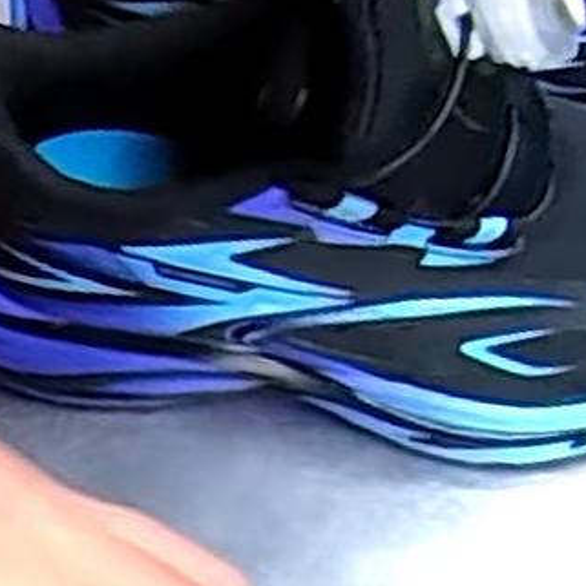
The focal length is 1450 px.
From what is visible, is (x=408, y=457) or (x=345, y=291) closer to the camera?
(x=345, y=291)

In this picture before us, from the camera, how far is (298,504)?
0.338 meters

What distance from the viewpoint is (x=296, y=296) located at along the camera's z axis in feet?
1.006

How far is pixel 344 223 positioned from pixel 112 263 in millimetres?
49

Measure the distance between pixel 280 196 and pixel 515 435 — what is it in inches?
3.47

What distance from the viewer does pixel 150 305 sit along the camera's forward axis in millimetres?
310

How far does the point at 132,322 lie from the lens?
0.314 meters

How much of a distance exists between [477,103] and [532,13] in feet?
0.067

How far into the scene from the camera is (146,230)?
294 mm

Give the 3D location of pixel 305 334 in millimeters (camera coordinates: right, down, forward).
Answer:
(3, 9, 315)

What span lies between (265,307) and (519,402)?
6.3 cm

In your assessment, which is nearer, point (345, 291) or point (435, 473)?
point (345, 291)

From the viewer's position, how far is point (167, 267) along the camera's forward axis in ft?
0.986

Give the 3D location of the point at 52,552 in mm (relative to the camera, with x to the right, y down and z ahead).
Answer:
(-31, 33, 185)

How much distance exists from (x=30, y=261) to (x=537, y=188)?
10.9 cm

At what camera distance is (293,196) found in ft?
0.939

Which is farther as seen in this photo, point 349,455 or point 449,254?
point 349,455

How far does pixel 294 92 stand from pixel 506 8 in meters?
0.049

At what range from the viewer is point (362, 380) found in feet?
1.065

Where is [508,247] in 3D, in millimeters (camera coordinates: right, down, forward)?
(45, -10, 311)

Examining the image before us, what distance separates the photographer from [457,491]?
34.0cm
